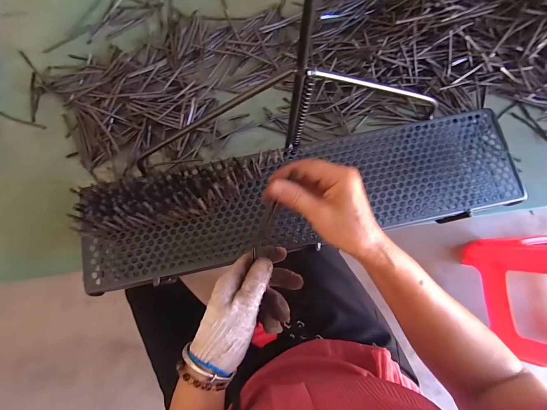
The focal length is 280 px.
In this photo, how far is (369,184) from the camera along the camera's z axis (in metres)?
0.397

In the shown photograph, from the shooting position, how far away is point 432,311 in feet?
0.954

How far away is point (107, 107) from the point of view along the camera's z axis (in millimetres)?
485

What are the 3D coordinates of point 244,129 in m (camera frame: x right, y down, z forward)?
(-0.051, -0.132, 0.496)

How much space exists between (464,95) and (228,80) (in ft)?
1.393

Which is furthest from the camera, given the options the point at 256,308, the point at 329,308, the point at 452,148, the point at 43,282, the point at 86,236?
the point at 43,282

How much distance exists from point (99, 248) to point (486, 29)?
2.323 feet

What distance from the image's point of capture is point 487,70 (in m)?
0.507

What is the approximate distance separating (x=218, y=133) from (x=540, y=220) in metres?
1.318

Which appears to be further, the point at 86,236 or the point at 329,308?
the point at 329,308

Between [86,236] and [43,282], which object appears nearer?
[86,236]

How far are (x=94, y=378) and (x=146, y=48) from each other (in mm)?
1093

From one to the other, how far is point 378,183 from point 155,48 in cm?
46.4

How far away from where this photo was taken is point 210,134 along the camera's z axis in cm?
48.9

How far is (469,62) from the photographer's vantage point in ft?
1.645

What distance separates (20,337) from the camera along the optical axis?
0.975 meters

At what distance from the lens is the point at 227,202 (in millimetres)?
387

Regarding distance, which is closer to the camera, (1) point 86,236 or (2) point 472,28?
(1) point 86,236

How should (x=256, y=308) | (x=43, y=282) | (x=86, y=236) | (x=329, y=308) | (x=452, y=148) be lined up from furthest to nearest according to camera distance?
(x=43, y=282) > (x=329, y=308) > (x=452, y=148) > (x=86, y=236) > (x=256, y=308)

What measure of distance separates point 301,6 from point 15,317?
1.254 meters

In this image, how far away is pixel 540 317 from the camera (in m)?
1.146

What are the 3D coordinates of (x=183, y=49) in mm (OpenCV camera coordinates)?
(-166, -285, 521)

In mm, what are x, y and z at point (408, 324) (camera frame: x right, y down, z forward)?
(153, 135, 321)
